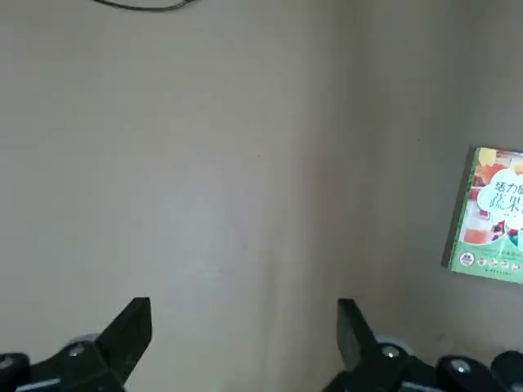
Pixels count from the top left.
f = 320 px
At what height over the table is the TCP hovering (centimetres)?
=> 45.5 cm
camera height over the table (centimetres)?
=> 60.3 cm
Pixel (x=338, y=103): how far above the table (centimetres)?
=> 0.0 cm
